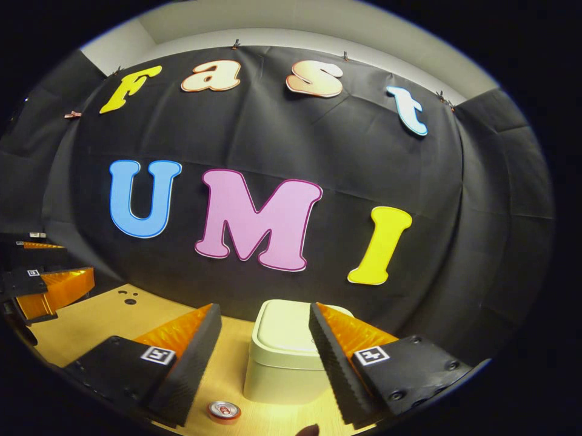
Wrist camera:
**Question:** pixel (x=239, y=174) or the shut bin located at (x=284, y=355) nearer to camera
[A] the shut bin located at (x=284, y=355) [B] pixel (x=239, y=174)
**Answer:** [A] the shut bin located at (x=284, y=355)

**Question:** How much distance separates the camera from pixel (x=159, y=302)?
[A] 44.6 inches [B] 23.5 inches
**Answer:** [B] 23.5 inches

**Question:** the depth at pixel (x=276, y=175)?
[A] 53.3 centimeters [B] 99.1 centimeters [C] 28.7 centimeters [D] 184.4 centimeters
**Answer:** [A] 53.3 centimeters

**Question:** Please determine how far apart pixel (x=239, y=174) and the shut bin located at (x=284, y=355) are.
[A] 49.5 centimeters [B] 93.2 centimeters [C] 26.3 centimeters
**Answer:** [A] 49.5 centimeters

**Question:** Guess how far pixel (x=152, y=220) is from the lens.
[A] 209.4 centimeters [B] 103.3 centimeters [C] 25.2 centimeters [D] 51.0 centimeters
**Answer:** [D] 51.0 centimeters

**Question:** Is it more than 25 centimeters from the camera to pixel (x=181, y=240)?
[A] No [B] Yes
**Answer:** [B] Yes

